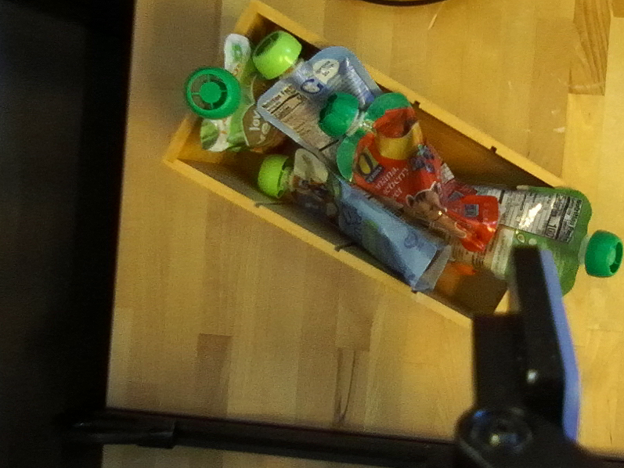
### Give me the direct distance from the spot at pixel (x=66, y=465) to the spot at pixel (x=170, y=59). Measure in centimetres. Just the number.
37.9

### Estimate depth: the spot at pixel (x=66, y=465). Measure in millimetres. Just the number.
795

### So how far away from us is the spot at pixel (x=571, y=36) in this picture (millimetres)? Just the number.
613

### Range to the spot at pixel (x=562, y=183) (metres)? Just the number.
0.567

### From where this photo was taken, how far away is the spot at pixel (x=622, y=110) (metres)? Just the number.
0.605

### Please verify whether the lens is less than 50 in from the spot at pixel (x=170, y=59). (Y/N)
Y

